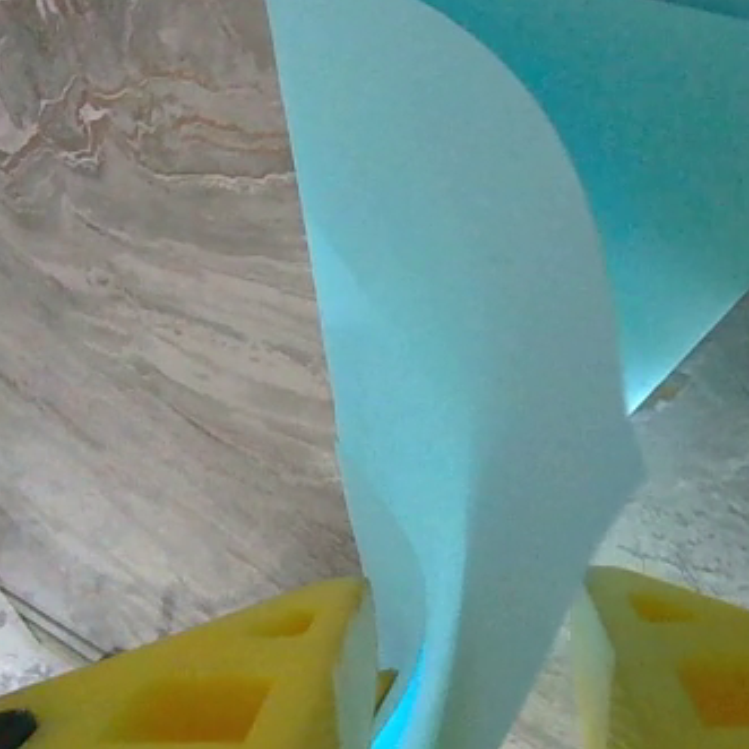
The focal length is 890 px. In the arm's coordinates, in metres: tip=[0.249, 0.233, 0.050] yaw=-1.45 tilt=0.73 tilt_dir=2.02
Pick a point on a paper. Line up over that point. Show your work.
Paper: pixel (643, 166)
Where the gripper would land: (652, 414)
Gap right in the picture: about -0.002 m
Gap up in the picture: about 0.039 m
Picture right, in the arm's axes = (cos(yaw), sin(yaw)) = (cos(-1.45), sin(-1.45)) = (0.121, -0.993)
Picture up, in the arm's axes = (-sin(yaw), cos(yaw)) = (0.993, 0.121)
Move = gap right * picture right + gap up * picture up = -0.002 * (0.121, -0.993) + 0.039 * (0.993, 0.121) = (0.038, 0.007) m
Goal = tip + move = (0.249, 0.233) + (0.038, 0.007) = (0.287, 0.240) m
Distance to move = sqrt(0.038^2 + 0.007^2) = 0.039 m
Lined up to begin with (within 0.02 m)? 0.039 >= 0.02, so no
